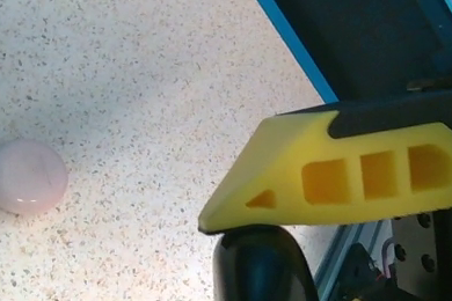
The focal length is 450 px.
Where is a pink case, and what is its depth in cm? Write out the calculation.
Position in the image: (23, 177)
Edge pixels: (12, 140), (36, 213)
Apparent span = sqrt((36 - 12)^2 + (213 - 140)^2) = 77 px
Physical span ≈ 4.7 cm
Depth = focal length * physical span / apparent span = 450 * 4.7 / 77 = 27.5 cm
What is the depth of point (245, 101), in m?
0.51
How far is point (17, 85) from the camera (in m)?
0.31
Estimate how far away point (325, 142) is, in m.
0.10
